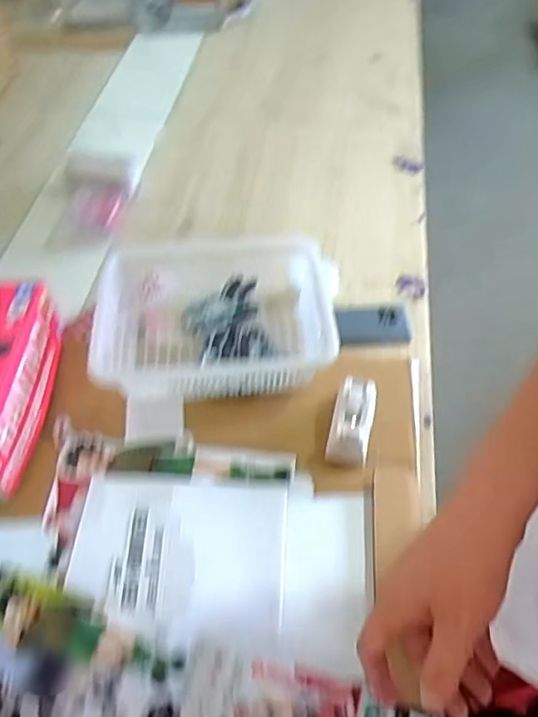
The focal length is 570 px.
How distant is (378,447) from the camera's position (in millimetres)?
830

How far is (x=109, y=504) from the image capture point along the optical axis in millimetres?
770

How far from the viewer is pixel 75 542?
0.74 metres

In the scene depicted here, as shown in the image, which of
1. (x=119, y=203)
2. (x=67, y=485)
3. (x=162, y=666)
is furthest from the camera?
(x=119, y=203)

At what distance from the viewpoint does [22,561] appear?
71.6 cm

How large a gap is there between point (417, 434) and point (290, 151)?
71.8cm

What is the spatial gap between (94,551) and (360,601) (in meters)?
0.34

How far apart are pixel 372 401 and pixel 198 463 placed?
10.29 inches

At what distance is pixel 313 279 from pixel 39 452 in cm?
49.7

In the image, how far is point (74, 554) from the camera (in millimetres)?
725

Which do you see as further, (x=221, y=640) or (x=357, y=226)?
(x=357, y=226)

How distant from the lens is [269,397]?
875 mm

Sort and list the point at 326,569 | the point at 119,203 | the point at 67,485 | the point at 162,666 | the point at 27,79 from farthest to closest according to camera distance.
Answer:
the point at 27,79 → the point at 119,203 → the point at 67,485 → the point at 326,569 → the point at 162,666

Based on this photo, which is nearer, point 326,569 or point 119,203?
point 326,569

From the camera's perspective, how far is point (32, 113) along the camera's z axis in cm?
141.4

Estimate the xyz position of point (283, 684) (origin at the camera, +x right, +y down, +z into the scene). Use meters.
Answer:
(0.015, 0.351, 0.614)

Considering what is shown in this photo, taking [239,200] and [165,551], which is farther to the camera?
[239,200]

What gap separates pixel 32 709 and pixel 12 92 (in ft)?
4.40

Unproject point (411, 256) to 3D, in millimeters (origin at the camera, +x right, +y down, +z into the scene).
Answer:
(292, -210, 1164)

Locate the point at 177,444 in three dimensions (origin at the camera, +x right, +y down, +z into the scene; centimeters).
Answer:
(-13.1, 12.3, 81.0)

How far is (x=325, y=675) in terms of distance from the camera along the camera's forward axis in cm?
62.0

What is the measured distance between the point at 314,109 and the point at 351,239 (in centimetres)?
35.7

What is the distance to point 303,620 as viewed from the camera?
0.66m
